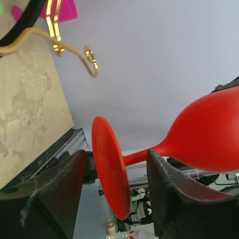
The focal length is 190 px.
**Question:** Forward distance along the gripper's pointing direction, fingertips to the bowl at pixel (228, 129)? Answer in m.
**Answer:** 0.019 metres

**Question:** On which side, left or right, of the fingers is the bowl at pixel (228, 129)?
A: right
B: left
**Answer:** A

